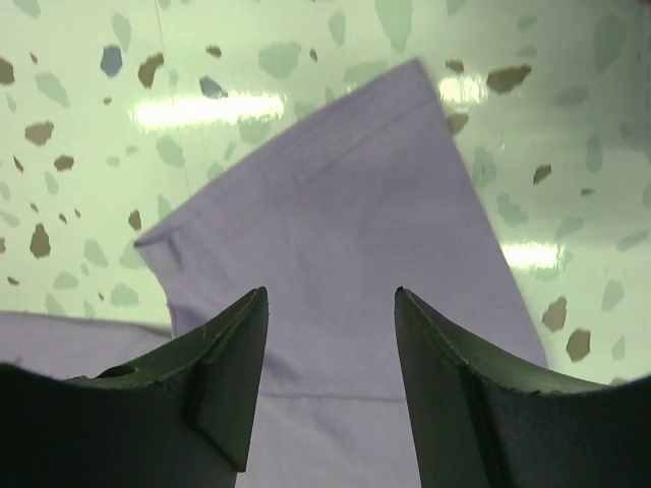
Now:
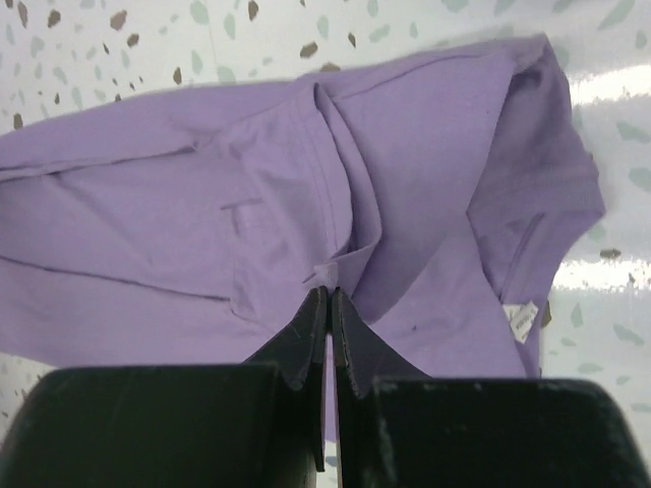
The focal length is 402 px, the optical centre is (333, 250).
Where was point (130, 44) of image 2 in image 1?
[60, 167]
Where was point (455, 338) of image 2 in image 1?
out of view
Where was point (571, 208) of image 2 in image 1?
hidden
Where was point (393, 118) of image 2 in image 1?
hidden
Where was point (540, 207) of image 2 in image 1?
hidden
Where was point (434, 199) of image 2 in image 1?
hidden
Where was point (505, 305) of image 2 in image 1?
out of view
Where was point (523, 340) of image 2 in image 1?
out of view
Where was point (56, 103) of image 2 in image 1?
out of view
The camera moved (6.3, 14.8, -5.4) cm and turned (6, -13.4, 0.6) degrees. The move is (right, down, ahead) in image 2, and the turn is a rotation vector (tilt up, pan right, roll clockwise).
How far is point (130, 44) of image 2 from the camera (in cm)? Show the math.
Same point in image 1: (60, 167)
Lens distortion: small
Without the rotation = (60, 167) rotated by (-6, 13.4, -0.6) degrees = (183, 219)
Disparity in y = 219 - 44 = 175 px
Pixels from centre = 219 - 250 = -31 px
Depth = (focal length * move down - pixels from centre * move ahead) / disparity = (402 * 14.8 - (-31) * (-5.4)) / 175 = (5949.6 - 167.4) / 175 = 5782.2 / 175 = 33.0 cm
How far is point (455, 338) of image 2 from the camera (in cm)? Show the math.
Same point in image 1: out of view, so can't triangulate
Depth by eye ≈ 27.8 cm
